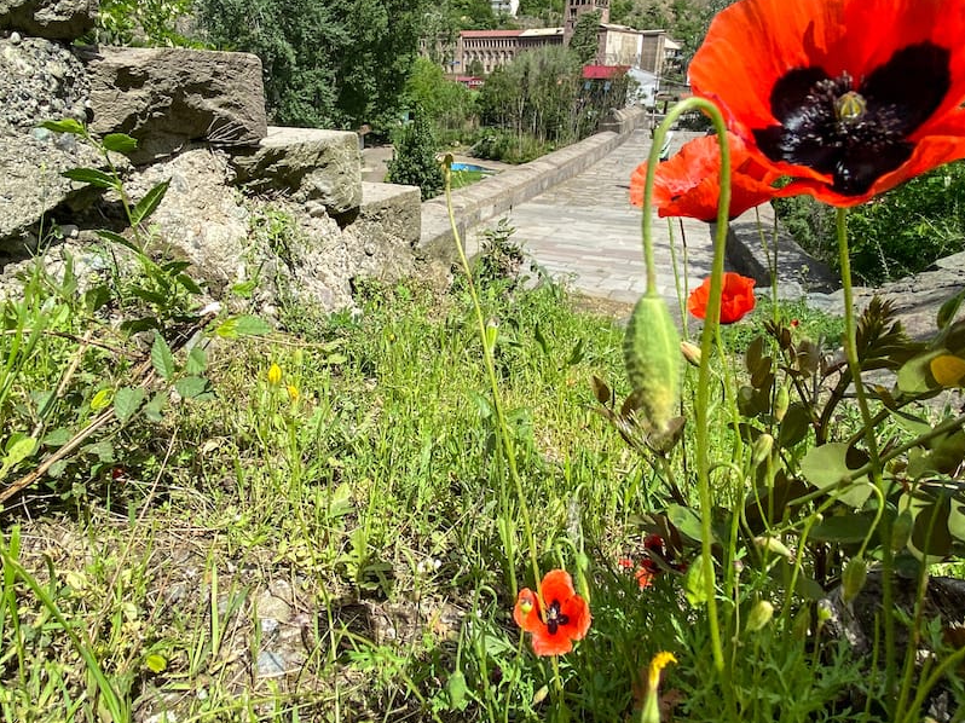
<question>At what distance from the camera does the poppy seed pod at pixel [654, 360] appear? I need it in inches. Roughly is fine.</question>
<answer>5</answer>
<question>How far does the poppy seed pod at pixel [654, 360] extend at its longest? I need it in inches. Roughly is fine.</question>
<answer>1</answer>
<question>Distance from camera: which is greater, the red poppy flower at pixel [874, 67] or the hairy flower stem at pixel [708, 346]?</question>
<answer>red poppy flower</answer>
